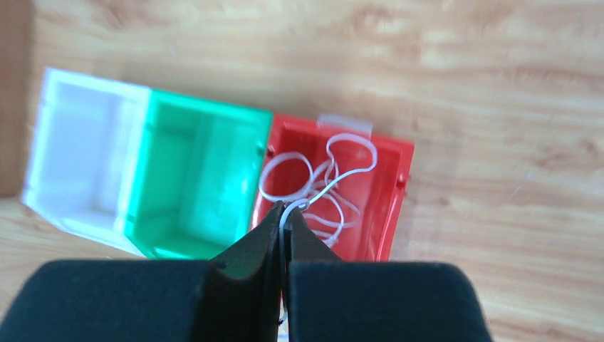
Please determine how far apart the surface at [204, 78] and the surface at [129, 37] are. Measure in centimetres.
about 11.6 centimetres
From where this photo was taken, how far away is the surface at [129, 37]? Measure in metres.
about 0.379 metres
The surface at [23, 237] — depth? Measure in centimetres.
about 41.1 centimetres
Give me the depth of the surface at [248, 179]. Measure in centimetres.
about 34.8 centimetres
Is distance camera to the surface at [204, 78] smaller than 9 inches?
no
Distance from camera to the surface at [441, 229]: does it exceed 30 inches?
no
